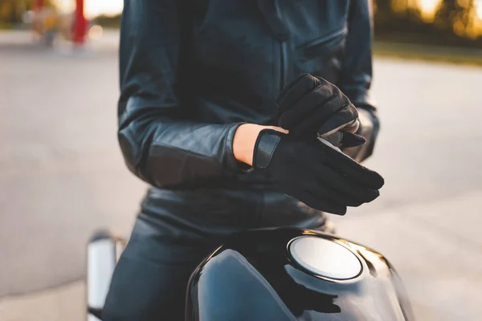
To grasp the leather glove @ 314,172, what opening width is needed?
About 89 mm
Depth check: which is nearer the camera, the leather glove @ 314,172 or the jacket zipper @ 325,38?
The leather glove
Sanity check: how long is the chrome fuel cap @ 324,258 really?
About 113 mm
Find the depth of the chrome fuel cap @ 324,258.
About 1144 mm
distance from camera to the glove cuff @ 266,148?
About 1178 mm
